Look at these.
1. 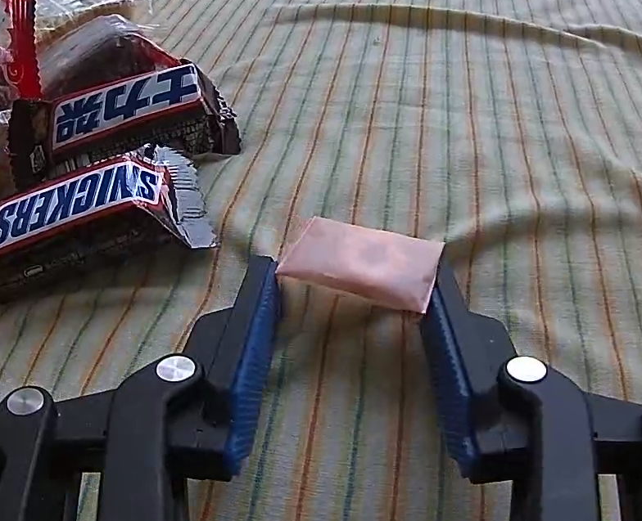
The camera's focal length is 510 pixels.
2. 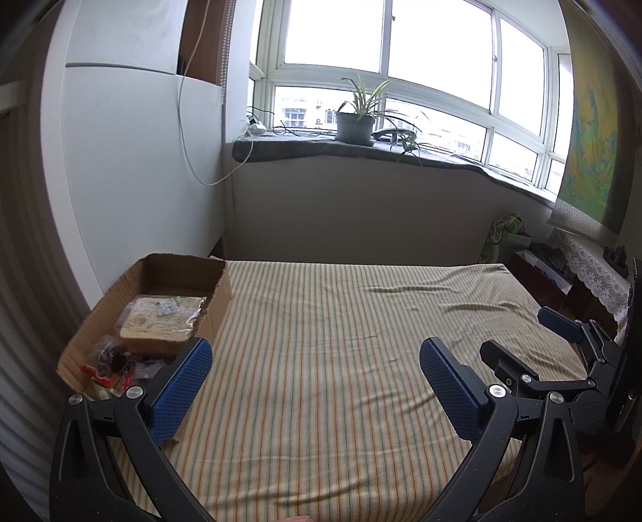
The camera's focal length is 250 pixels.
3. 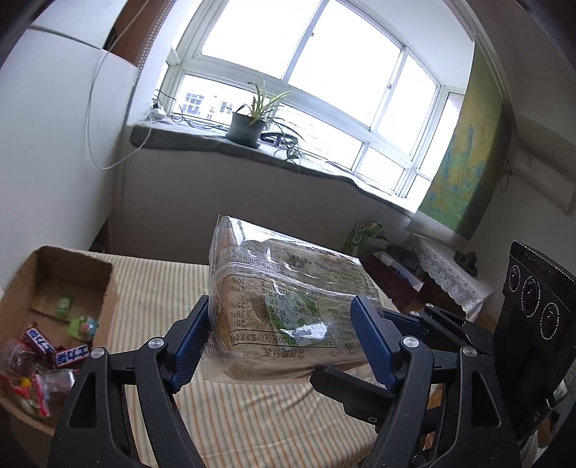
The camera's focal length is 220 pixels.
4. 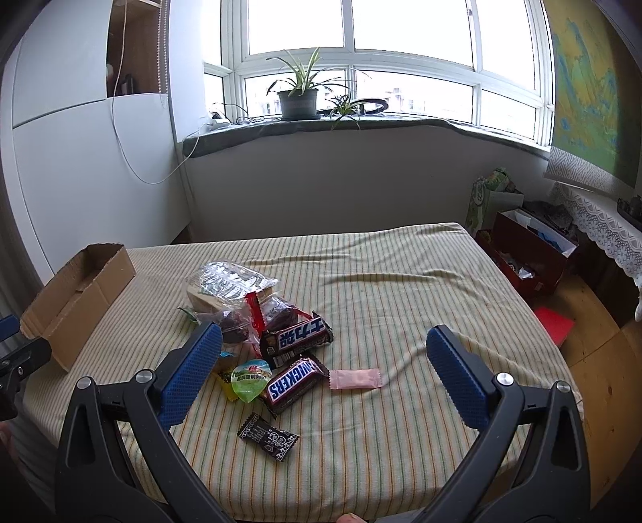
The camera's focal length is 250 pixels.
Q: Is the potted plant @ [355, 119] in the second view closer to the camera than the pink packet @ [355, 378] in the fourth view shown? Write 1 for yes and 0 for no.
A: 0
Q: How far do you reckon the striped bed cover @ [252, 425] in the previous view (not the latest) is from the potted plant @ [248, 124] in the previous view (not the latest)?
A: 84.6cm
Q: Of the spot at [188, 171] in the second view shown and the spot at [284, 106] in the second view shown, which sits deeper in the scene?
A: The spot at [284, 106] in the second view shown
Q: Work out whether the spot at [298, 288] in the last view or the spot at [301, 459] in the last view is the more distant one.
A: The spot at [298, 288] in the last view
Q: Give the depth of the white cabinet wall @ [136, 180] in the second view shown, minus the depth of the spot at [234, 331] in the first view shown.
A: 22.0cm
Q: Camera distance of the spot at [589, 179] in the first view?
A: 14.5cm
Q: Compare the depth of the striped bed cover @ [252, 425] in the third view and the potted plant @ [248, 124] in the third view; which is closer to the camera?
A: The striped bed cover
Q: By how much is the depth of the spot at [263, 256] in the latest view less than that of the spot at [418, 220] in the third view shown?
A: 82.0cm
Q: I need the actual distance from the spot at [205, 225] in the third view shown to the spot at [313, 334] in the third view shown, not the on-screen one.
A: 78.1cm
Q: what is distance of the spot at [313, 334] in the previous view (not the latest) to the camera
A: 10.1cm
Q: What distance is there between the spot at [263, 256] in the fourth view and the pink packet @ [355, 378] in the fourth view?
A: 25.6cm
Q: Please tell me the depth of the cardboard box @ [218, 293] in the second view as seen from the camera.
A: 29.9cm
